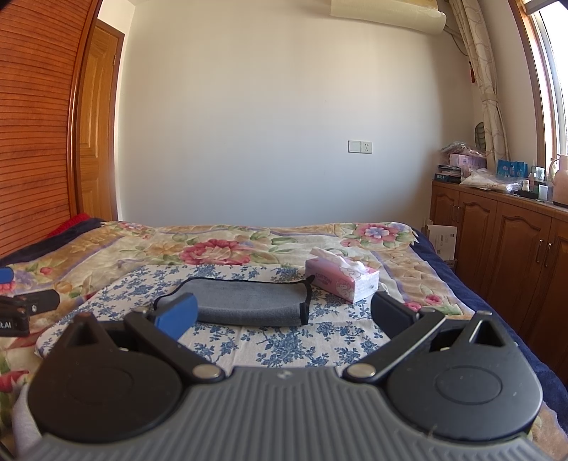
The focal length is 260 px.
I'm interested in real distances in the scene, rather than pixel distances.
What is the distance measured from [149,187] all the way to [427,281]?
1922mm

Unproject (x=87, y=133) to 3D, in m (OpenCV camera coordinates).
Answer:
(-1.403, -0.703, 1.375)

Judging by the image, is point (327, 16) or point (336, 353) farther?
point (327, 16)

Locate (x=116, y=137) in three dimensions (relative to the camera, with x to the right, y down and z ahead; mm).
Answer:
(-1356, -767, 1693)

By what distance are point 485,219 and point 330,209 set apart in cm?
102.3

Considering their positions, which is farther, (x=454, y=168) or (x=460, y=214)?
(x=454, y=168)

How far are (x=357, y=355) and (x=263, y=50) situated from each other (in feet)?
6.20

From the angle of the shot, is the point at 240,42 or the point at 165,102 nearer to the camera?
the point at 240,42

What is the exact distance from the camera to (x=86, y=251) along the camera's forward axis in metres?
0.71

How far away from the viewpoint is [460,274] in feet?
4.27

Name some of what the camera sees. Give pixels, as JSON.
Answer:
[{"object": "towel", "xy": [247, 305]}]

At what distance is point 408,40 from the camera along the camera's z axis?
141.3 cm

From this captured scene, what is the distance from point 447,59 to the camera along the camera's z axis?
1.41 meters

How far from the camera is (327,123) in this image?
1640mm

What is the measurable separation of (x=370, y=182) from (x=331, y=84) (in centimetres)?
73.3

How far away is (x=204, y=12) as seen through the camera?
1.43m

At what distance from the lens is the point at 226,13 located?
1.43m

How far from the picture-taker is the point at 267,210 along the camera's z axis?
1816mm
